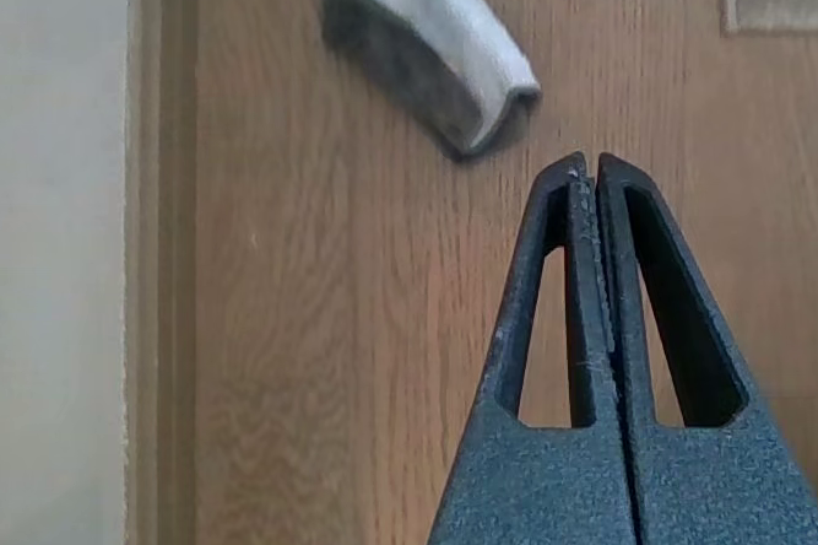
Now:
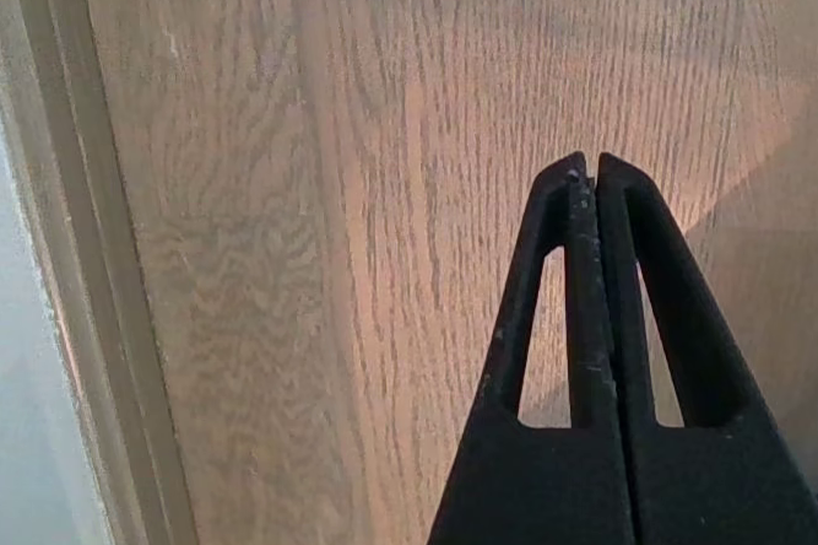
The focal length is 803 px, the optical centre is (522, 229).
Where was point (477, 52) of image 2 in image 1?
[484, 245]
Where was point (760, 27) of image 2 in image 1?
[696, 226]
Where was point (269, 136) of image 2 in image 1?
[317, 311]
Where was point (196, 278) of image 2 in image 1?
[240, 435]
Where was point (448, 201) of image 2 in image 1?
[457, 367]
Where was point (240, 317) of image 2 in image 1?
[273, 474]
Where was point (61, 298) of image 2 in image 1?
[138, 430]
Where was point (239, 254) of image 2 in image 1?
[280, 414]
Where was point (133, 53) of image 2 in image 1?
[222, 244]
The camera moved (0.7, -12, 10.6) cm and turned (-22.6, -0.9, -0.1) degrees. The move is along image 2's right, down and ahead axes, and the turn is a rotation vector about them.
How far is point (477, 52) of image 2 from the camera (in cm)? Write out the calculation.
In image 1: (484, 245)
Lens distortion: small
Corrected for the turn = (484, 245) rotated by (22.6, 0.9, 0.1) degrees = (495, -87)
Shift in y = -87 - 52 = -139 px
Pixels from centre = -87 - 229 = -316 px
Depth = (focal length × move down - pixels from centre × move ahead) / shift = (803 × (-12) - (-316) × 10.6) / (-139) = (-9636 - (-3349.6)) / (-139) = -6286.4 / (-139) = 45.2 cm
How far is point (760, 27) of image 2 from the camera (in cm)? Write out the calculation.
In image 1: (696, 226)
Lens distortion: small
Corrected for the turn = (696, 226) rotated by (22.6, 0.9, 0.1) degrees = (725, -109)
Shift in y = -109 - 27 = -136 px
Pixels from centre = -109 - 229 = -338 px
Depth = (focal length × move down - pixels from centre × move ahead) / shift = (803 × (-12) - (-338) × 10.6) / (-136) = (-9636 - (-3582.8)) / (-136) = -6053.2 / (-136) = 44.5 cm
